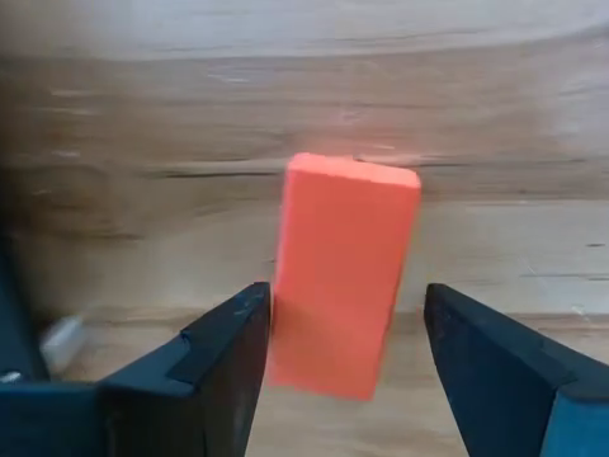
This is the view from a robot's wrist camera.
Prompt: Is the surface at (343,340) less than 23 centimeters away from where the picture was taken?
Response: yes

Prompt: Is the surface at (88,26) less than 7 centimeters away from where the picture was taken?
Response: no

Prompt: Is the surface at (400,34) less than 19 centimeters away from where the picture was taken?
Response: yes

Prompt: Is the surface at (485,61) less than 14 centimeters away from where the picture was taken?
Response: yes

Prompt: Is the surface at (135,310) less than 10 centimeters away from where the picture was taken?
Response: no

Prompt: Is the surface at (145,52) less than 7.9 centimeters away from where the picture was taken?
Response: no

